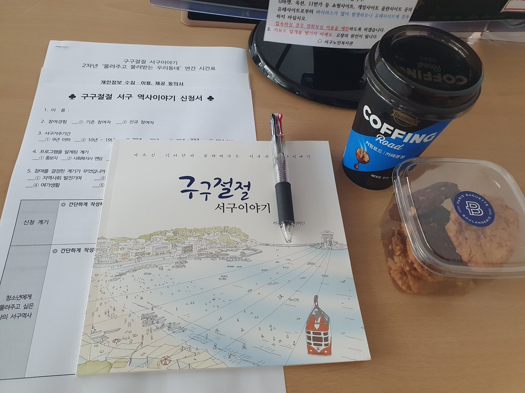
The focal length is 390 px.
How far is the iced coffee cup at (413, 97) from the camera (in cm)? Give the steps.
Endpoints: (344, 172), (472, 48)
Physical size ~ 14.8 cm
Size in pixels = sqrt((472 - 344)**2 + (172 - 48)**2) = 178 px
Distance = focal length * physical size / size in pixels = 390 * 14.8 / 178 = 32.4 cm
